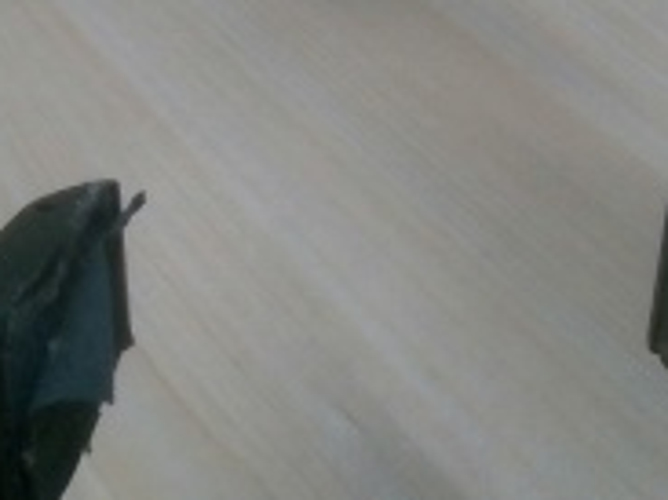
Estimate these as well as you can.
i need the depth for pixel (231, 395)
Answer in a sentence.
Pixel (231, 395) sits 15.9 centimeters from the camera.

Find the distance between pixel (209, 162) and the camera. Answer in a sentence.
The camera sees pixel (209, 162) at a depth of 18.7 centimeters.

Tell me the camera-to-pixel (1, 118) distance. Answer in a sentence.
Pixel (1, 118) has a depth from the camera of 19.2 centimeters.

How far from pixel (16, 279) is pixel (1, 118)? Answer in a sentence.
The Euclidean distance from pixel (1, 118) to pixel (16, 279) measures 13.5 centimeters.

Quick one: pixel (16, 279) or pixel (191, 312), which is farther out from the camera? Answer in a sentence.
Seen from the camera, of pixel (191, 312) and pixel (16, 279) the further one is pixel (191, 312).

